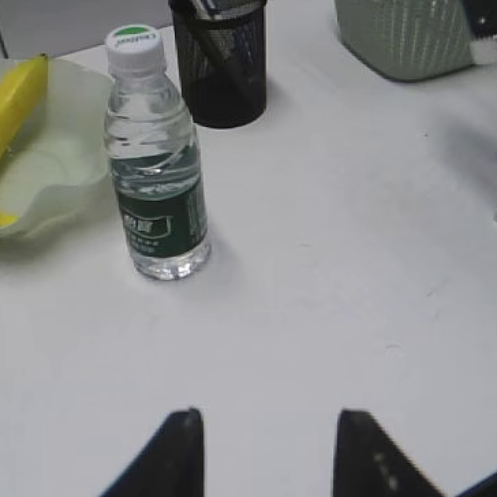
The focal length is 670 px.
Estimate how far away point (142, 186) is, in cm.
41.6
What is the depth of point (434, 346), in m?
0.437
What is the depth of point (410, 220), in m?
0.516
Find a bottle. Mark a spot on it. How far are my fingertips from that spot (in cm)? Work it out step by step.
Where the fingertips would meet: pixel (267, 476), depth ≈ 12.0 cm
Bottle: pixel (150, 138), depth ≈ 39.8 cm
Ahead = object depth - fingertip depth = 39.8 - 12.0 = 27.8 cm
Right of the fingertips ≈ -6.3 cm
Down from the fingertips ≈ -11.8 cm
Total distance = sqrt(ahead^2 + right^2 + down^2) = sqrt(27.8^2 + (-6.3)^2 + (-11.8)^2) = 30.9 cm
